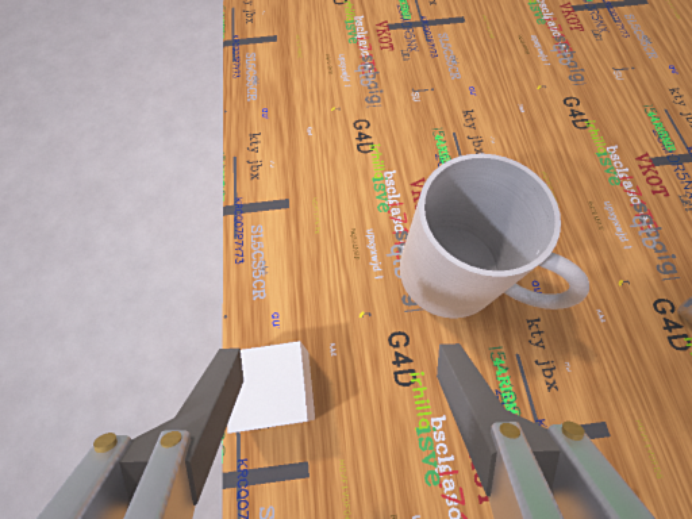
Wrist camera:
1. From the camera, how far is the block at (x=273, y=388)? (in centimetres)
around 22.0 cm
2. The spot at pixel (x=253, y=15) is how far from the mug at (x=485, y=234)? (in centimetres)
around 34.3 cm
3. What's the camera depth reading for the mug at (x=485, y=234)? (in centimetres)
around 28.8 cm
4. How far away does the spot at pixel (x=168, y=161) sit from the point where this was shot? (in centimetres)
around 111.0 cm
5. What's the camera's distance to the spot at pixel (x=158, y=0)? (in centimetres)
around 137.9 cm
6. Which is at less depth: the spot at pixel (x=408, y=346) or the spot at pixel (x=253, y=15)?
the spot at pixel (x=408, y=346)
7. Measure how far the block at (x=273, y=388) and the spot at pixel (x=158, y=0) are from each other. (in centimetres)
around 167.6 cm
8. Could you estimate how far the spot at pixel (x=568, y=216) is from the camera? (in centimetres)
around 31.0 cm
